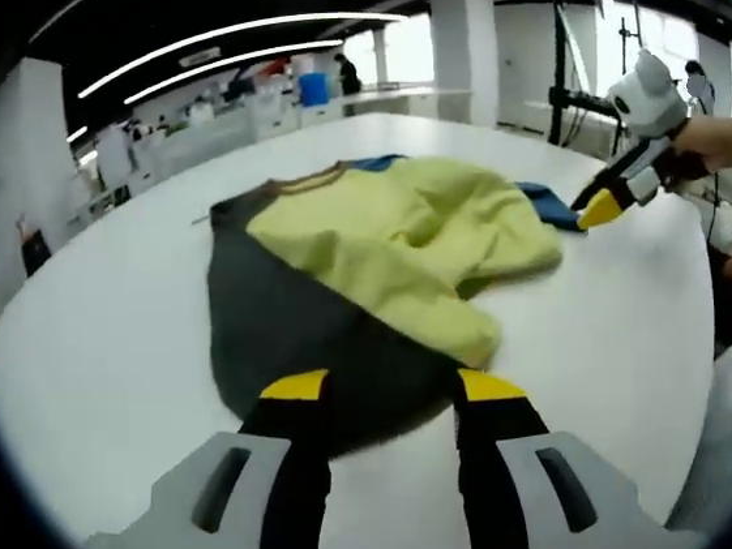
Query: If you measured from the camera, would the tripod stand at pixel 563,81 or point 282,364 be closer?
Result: Point 282,364
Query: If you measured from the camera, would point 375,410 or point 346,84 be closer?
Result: Point 375,410
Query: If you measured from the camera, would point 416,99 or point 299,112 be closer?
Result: Point 299,112
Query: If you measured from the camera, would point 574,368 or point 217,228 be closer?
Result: Point 574,368
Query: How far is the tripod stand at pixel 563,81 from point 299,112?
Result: 2.054 m
